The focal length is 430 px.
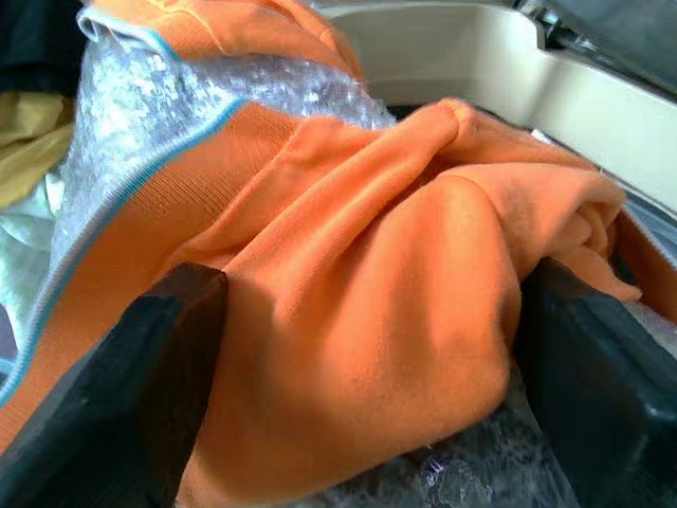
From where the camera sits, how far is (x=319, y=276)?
87 millimetres

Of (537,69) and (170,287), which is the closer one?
(170,287)

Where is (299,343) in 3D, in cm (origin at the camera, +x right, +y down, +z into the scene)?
(-0.8, 1.8, 8.3)

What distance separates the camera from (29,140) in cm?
42.0

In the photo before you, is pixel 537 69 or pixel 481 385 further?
pixel 537 69

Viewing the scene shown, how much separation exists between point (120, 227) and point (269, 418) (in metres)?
0.056

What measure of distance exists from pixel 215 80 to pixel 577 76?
38.0 cm

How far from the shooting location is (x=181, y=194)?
10.4cm

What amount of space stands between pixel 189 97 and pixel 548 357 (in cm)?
12.2

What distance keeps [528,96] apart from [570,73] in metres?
0.042

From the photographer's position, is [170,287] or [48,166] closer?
[170,287]

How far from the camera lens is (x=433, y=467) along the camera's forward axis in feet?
0.290

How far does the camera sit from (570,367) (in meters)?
0.071

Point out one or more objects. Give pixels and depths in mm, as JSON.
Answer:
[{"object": "orange cloth", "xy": [360, 266], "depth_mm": 89}]

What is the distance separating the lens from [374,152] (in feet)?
0.332

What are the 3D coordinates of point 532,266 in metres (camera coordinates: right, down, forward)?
(0.039, 0.003, 0.086)

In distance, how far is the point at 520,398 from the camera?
8.6 centimetres

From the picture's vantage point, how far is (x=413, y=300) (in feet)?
0.270
